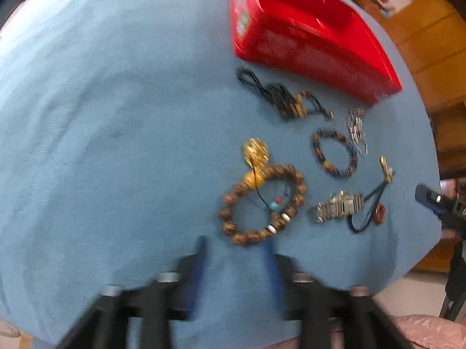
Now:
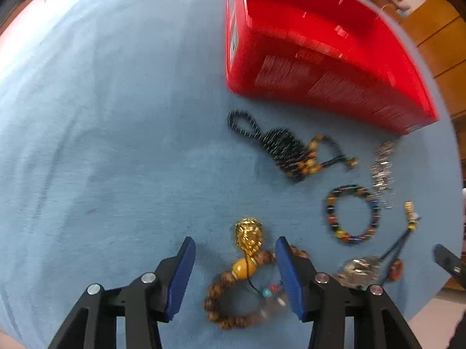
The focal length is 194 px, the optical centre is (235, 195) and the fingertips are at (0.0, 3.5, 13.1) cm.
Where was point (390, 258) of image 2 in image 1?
[373, 201]
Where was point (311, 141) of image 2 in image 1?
[298, 95]
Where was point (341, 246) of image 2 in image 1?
[328, 176]
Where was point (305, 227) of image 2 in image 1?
[298, 155]
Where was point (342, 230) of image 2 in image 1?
[327, 162]
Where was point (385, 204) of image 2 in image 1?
[360, 152]
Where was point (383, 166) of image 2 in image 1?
[357, 123]
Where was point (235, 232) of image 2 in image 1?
[244, 150]
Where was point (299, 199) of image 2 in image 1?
[292, 134]
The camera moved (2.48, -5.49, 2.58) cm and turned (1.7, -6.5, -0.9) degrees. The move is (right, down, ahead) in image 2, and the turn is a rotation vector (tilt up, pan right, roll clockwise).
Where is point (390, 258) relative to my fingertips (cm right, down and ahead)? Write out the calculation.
Match in image 1: (373, 201)
Lens distortion: too large to triangulate
Estimated depth ≈ 15.8 cm
Right of the camera ≈ 17.5 cm
Down from the camera ≈ 7.1 cm
From the fingertips = (right, down, depth) − fingertips = (17.5, 7.1, 15.8) − (0.0, 3.5, 13.1) = (17.5, 3.6, 2.7) cm
Is that point where the fingertips would close? no
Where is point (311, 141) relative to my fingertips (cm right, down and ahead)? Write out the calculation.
Match in image 1: (298, 95)
Lens distortion: too large to triangulate
Estimated depth ≈ 14.3 cm
Right of the camera ≈ 6.0 cm
Down from the camera ≈ -4.3 cm
From the fingertips = (right, down, depth) − fingertips = (6.0, -4.3, 14.3) − (0.0, 3.5, 13.1) = (6.0, -7.8, 1.2) cm
Is that point where the fingertips would close? no
